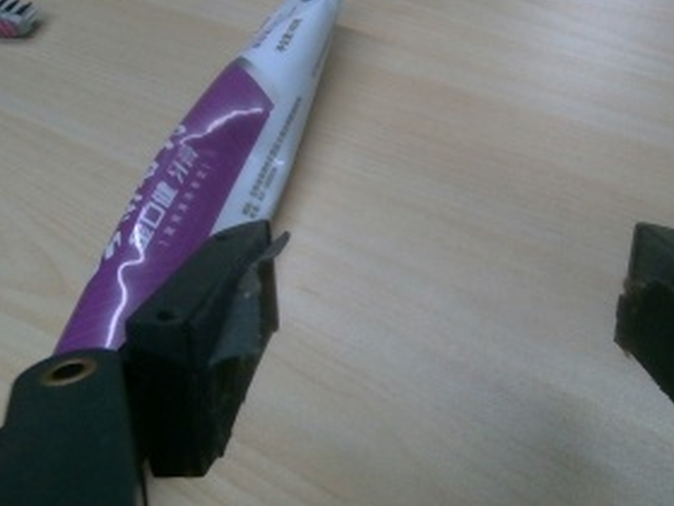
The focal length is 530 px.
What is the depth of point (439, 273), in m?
0.16
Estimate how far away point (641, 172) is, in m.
0.17
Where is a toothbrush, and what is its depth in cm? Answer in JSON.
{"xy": [3, 18], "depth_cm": 23.4}
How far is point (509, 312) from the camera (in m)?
0.15
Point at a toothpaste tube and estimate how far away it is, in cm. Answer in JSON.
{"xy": [213, 186], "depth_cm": 15.1}
